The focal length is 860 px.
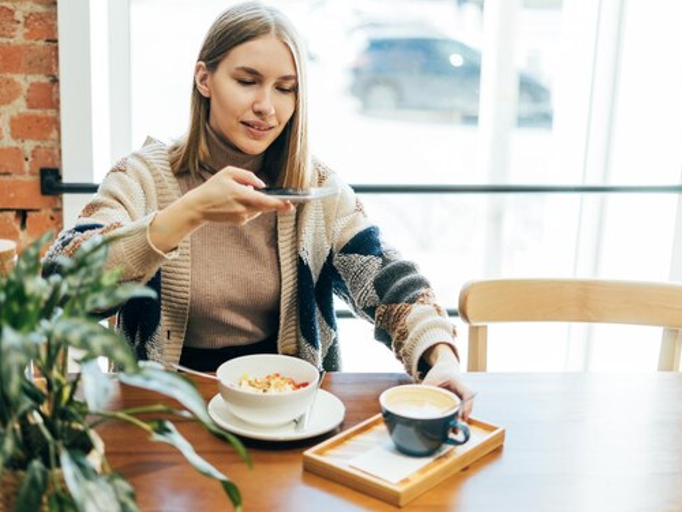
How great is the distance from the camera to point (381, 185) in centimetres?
228

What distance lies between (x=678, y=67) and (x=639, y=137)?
215 mm

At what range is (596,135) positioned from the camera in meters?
2.51

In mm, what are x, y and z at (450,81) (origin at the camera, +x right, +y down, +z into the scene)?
(311, -496, 2450)

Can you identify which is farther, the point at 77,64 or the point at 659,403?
the point at 77,64

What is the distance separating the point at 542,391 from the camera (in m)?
1.31

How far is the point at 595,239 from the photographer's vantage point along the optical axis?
8.43 ft

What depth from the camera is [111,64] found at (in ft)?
7.39

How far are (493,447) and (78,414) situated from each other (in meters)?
0.56

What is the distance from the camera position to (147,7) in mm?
2264

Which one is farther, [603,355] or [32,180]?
[603,355]

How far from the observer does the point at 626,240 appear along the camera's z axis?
251 centimetres

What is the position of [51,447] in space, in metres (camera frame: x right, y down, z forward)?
(-0.25, 0.17, 0.74)

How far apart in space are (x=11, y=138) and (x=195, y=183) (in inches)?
25.5

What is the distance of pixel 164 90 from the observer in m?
2.32

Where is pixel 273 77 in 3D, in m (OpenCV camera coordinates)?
(-0.12, -0.32, 1.56)

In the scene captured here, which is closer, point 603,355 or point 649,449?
point 649,449

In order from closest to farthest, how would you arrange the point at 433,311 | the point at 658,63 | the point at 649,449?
the point at 649,449, the point at 433,311, the point at 658,63

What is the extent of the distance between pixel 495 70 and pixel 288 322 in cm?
116

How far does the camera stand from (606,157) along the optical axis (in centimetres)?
251

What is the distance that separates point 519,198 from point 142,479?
179 cm

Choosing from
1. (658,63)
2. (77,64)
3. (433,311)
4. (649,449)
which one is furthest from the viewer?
(658,63)

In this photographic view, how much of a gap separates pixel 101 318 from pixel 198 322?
0.21 metres
